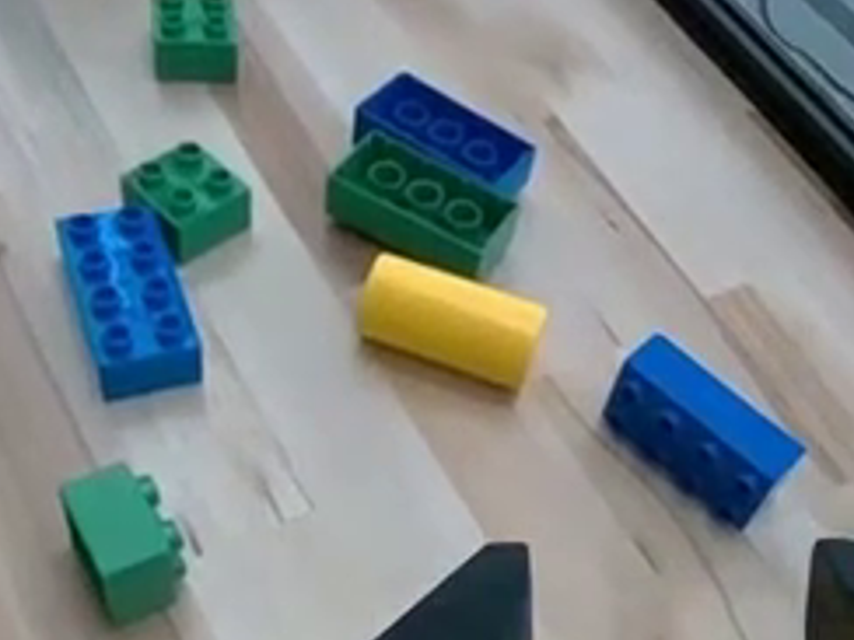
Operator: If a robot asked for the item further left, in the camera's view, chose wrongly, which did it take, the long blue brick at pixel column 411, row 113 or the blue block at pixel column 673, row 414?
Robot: The blue block.
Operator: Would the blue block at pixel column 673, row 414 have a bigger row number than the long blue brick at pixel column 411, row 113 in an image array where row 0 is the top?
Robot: Yes.
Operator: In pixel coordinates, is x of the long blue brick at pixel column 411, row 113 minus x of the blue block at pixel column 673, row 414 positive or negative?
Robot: Negative.
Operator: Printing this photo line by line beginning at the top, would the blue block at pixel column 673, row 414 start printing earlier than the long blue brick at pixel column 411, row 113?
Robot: No.
